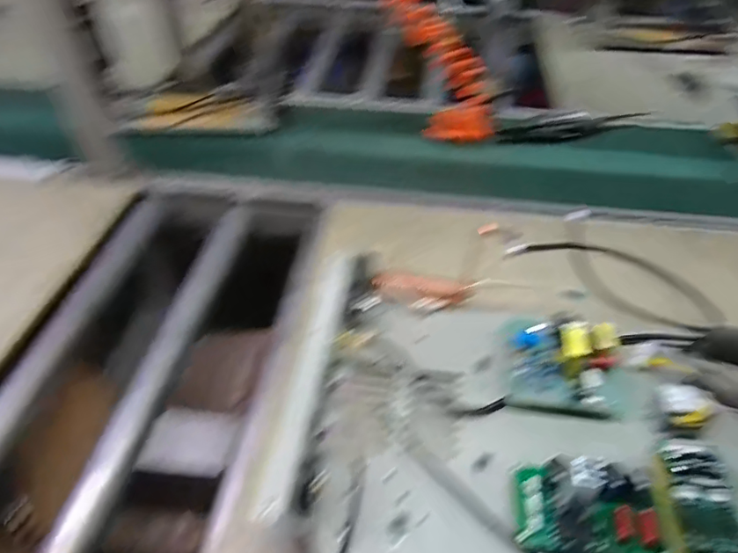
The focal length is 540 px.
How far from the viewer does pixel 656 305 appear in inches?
26.74

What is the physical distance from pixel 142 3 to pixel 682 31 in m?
1.237

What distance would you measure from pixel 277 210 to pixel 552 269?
1.483 feet

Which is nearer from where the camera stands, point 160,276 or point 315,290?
point 315,290

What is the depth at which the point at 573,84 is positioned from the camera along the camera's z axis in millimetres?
1384

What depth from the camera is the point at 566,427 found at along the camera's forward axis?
54.9 cm

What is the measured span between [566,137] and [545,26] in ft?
1.731

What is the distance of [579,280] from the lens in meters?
0.737

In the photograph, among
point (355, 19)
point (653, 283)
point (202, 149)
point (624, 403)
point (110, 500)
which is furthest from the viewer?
point (355, 19)

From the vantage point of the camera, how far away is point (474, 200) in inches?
34.50

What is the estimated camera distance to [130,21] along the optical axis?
1053 mm

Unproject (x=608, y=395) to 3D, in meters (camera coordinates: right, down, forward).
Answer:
(0.256, 0.126, 0.558)

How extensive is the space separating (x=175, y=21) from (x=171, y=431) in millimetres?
779

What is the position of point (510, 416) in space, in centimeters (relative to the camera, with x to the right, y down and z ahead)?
(15.2, 14.8, 56.3)

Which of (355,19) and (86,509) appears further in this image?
(355,19)

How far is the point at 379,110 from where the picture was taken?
1099mm

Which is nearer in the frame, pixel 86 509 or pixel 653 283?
pixel 86 509

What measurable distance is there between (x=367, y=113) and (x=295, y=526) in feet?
2.637

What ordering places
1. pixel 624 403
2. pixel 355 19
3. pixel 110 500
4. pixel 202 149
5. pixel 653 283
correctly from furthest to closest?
pixel 355 19 → pixel 202 149 → pixel 653 283 → pixel 110 500 → pixel 624 403

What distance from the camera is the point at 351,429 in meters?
0.554

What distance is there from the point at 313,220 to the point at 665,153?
0.692 meters

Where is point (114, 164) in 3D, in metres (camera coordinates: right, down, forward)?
(-0.432, -0.193, 0.948)

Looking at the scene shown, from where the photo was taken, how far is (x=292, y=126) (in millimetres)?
1058
